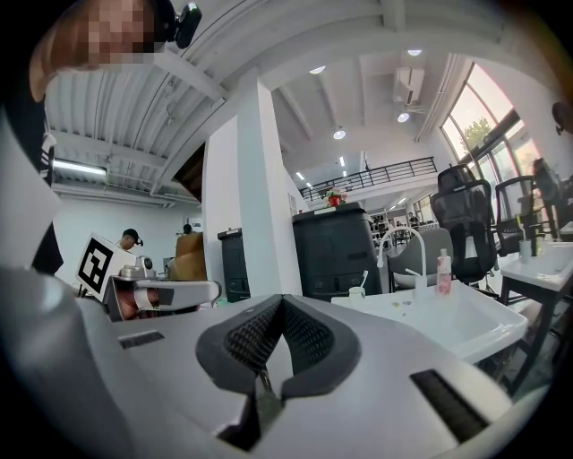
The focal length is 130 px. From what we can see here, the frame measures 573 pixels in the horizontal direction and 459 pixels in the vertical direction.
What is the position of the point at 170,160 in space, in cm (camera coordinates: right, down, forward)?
(-187.4, -107.2, 167.2)

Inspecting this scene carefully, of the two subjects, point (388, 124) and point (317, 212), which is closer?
point (317, 212)

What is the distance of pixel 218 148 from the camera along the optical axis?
1.563 meters

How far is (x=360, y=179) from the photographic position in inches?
206.77

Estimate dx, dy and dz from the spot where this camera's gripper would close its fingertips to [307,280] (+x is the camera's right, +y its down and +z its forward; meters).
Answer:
(0.149, 0.299, 0.747)

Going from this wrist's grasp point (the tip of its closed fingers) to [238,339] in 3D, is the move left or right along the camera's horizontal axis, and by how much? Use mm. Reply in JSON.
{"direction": "left", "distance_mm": 18}

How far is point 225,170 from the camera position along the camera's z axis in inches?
63.38

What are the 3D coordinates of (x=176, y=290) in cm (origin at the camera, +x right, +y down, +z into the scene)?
(-12.8, 7.4, 12.5)

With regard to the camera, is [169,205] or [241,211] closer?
[241,211]

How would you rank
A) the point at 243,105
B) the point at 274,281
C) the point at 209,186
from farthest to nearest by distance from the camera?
the point at 209,186 → the point at 243,105 → the point at 274,281

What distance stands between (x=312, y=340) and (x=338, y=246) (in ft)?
2.603

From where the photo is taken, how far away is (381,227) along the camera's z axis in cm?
521.2

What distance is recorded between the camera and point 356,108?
11.645ft

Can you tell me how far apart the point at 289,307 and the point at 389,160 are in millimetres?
6791

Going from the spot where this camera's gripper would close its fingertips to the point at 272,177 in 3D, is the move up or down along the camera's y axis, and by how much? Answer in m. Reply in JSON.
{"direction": "up", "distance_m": 0.335}

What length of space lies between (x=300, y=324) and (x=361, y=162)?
22.258 ft

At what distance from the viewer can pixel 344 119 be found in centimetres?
410.2

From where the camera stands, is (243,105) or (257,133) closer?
(257,133)

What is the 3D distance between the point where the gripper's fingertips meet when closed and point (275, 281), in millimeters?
565

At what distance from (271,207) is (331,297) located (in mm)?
661

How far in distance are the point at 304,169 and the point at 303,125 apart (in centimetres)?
199.3

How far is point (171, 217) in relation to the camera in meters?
3.088

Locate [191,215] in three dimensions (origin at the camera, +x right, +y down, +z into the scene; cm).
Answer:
(-281.6, -33.6, 353.8)

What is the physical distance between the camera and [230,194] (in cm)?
162.8

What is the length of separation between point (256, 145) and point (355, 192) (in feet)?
18.116

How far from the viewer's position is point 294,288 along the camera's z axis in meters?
0.719

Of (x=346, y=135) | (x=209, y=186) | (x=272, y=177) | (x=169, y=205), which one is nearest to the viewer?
(x=272, y=177)
